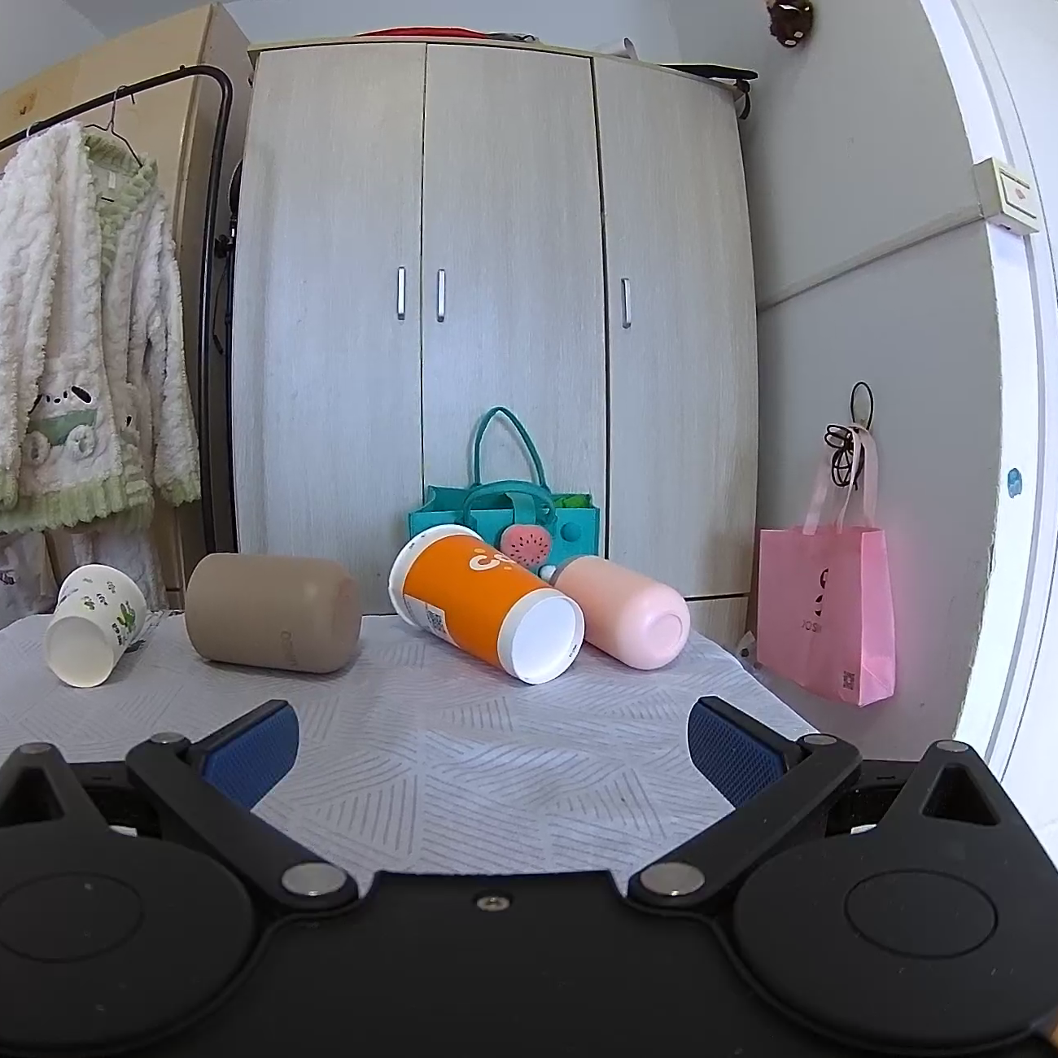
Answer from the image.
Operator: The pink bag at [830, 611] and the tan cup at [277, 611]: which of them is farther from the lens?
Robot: The pink bag
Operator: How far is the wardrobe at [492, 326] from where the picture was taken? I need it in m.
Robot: Roughly 1.045 meters
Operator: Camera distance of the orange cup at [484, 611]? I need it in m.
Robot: Roughly 0.377 meters
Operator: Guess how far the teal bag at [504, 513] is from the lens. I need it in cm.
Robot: Roughly 91.2 centimeters
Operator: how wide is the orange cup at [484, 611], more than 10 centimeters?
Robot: No
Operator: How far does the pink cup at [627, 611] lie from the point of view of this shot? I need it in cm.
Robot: Roughly 38.2 centimeters
